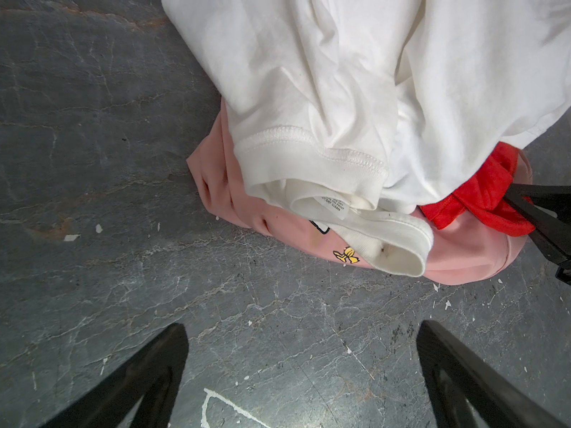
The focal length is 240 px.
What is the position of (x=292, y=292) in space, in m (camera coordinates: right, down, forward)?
(0.007, 0.062, 0.205)

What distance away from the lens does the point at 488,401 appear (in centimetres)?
5.6

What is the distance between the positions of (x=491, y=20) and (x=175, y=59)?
0.235m

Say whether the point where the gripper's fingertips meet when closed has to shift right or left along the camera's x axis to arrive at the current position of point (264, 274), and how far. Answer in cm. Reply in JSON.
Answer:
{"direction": "left", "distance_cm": 2.3}

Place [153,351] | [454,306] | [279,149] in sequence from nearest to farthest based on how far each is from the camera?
[153,351]
[279,149]
[454,306]

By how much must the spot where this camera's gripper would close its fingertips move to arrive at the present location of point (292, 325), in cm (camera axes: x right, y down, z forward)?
(-0.1, 3.8, 10.5)

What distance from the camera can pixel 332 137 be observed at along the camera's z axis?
152 mm

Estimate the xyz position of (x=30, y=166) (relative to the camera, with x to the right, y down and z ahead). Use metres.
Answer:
(-0.159, -0.028, 0.162)

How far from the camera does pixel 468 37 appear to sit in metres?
0.146

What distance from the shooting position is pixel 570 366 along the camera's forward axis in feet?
1.082

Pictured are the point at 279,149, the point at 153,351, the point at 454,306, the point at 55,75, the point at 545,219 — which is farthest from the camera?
the point at 454,306

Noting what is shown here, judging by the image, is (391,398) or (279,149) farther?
(391,398)

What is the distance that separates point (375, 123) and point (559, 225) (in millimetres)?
198

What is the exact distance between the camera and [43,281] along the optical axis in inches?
6.12

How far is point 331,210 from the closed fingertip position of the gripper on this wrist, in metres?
0.078

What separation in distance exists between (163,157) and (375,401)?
26.5 cm

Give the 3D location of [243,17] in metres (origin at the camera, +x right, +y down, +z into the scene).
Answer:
(-0.026, -0.115, 0.149)

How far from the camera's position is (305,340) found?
20.2 cm

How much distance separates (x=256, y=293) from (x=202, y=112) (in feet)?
0.479

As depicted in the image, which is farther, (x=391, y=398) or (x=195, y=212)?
(x=391, y=398)

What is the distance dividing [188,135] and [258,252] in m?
0.105

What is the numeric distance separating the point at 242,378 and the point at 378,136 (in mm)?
189

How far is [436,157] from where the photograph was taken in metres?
0.167

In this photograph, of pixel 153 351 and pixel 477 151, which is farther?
pixel 477 151

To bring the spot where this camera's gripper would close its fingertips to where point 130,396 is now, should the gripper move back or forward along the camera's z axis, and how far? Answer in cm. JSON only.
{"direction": "back", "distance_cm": 2.4}

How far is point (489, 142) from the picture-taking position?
158 mm

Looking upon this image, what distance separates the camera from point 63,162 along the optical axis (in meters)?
0.168
